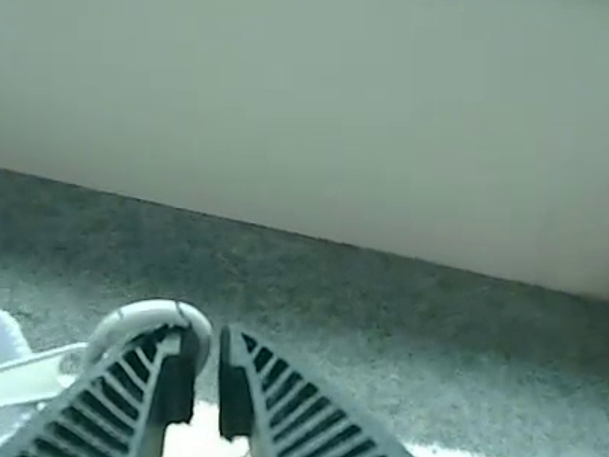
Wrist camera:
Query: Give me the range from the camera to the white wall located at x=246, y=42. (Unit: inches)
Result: 16.5 inches
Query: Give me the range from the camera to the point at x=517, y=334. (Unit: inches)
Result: 17.3 inches
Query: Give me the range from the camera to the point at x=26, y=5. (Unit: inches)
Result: 15.6 inches
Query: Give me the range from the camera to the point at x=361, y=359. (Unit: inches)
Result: 15.4 inches
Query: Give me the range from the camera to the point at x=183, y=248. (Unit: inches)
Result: 16.6 inches
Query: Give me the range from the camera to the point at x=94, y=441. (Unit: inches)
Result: 3.7 inches
